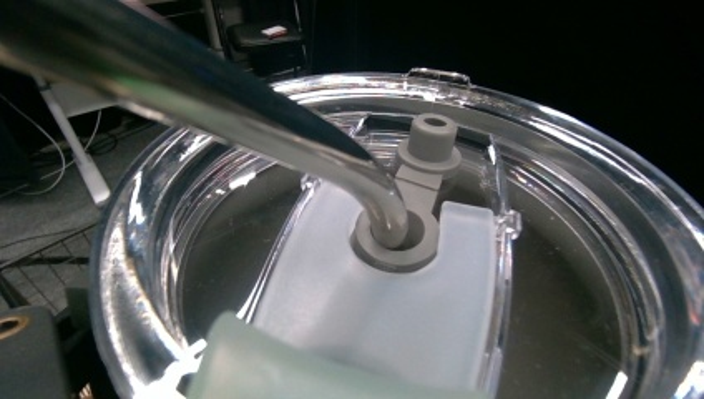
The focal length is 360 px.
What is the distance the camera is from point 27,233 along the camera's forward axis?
1.331 metres

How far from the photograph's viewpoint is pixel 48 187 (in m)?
1.544

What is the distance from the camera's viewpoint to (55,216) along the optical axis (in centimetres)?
140.2

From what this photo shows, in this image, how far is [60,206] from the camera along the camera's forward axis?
1.448 metres

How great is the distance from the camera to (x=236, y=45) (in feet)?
6.173

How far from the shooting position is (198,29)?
1767 mm
